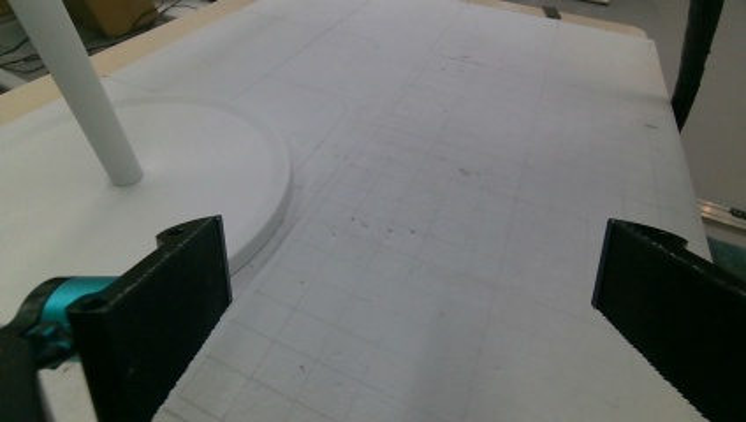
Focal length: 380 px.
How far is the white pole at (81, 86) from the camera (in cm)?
19.0
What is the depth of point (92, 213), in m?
0.224
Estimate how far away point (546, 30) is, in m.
0.504
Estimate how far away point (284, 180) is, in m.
0.255
